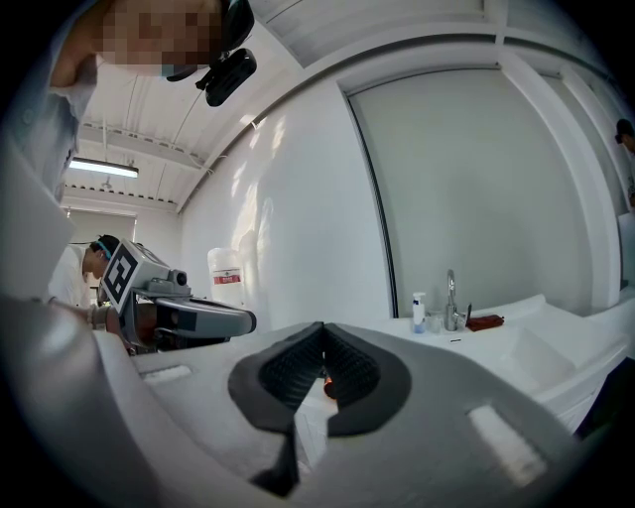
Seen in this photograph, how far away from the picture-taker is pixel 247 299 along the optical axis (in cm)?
121.5

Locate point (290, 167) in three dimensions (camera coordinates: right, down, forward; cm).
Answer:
(-22.7, -62.3, 104.0)

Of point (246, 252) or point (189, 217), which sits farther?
point (189, 217)

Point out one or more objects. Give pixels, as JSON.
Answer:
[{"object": "hair dryer", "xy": [326, 381]}]

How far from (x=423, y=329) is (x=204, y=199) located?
115.50 inches

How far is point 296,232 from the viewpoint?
0.968 m

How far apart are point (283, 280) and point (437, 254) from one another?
3.166 ft

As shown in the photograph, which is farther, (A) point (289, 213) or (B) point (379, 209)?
(A) point (289, 213)

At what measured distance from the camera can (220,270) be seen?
39.53 inches

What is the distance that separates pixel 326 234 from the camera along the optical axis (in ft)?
2.794

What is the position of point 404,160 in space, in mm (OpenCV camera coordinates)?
(539, -569, 799)

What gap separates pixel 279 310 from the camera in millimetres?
1015

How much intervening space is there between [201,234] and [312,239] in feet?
6.661

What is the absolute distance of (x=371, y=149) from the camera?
90.8cm

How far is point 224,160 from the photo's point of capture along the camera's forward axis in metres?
1.735

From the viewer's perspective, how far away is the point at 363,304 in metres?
0.724

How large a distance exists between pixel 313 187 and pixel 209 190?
1995 millimetres

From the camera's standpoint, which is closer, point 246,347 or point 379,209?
point 246,347
